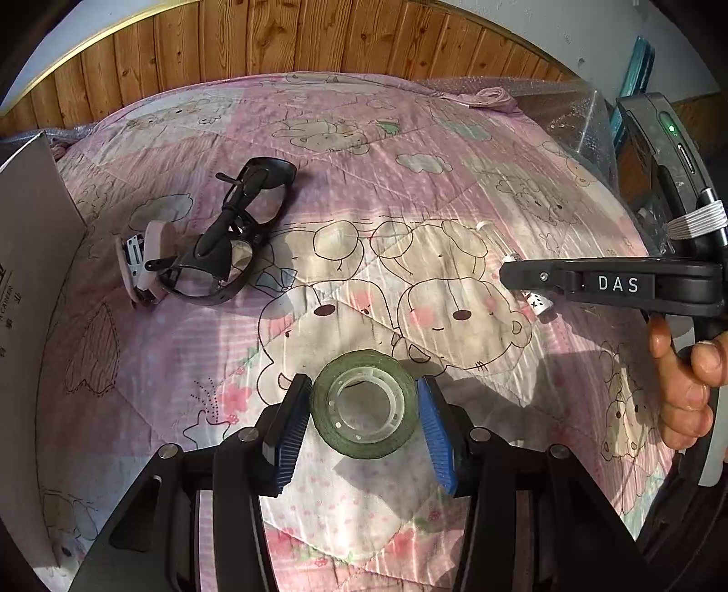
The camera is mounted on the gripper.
> From the camera's point of view, which is nearer: the point at 476,100 or the point at 180,443?
point at 180,443
> For this image, is the camera closer to the point at 215,345 or not, when compared with the point at 468,491?
no
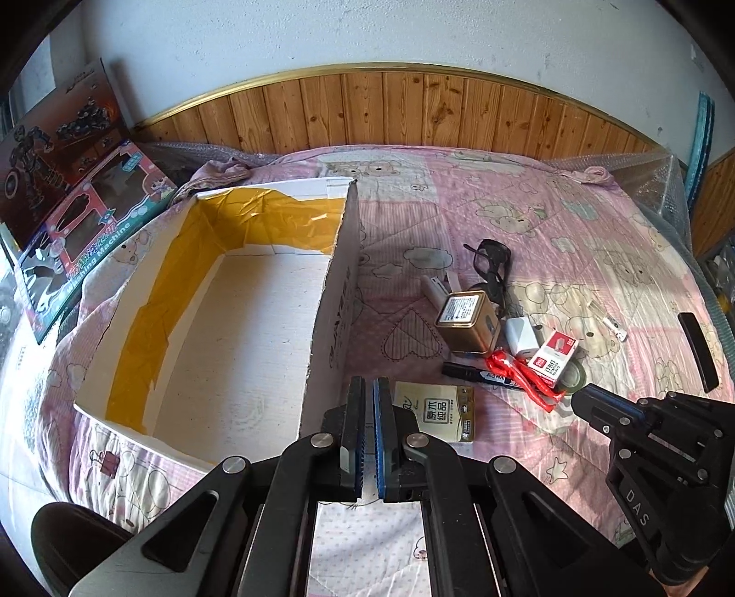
> From the camera's point of view, which is nearer: the point at 438,122 or the point at 161,460?
point at 161,460
> For this image, is the camera closer to the point at 472,211 or not, when compared with the point at 303,204?
no
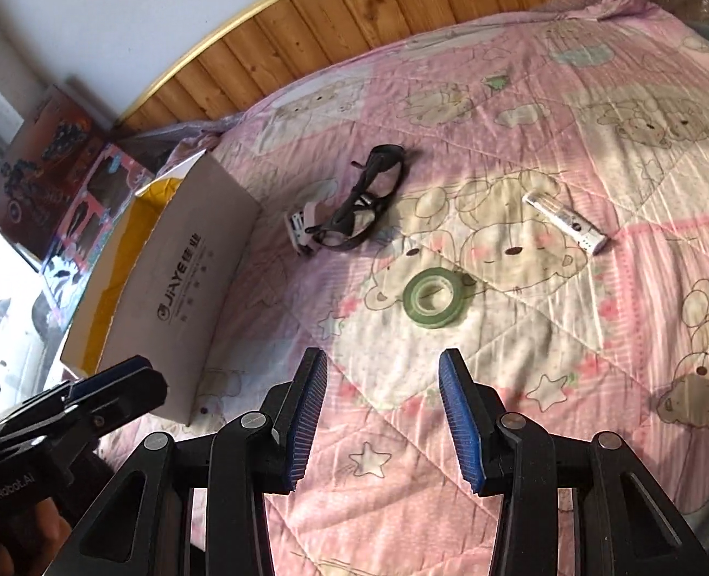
> From the camera's point of view, which is nearer: the point at 354,42 or the point at 338,543?
point at 338,543
> For this image, is the camera closer to the point at 626,277 or not, when compared with the point at 280,18?
yes
